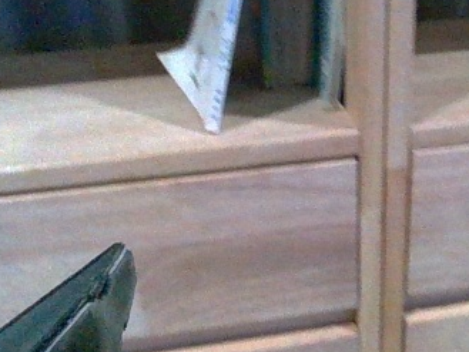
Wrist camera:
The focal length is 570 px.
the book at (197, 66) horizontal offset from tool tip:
3.5 inches to the left
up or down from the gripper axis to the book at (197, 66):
down
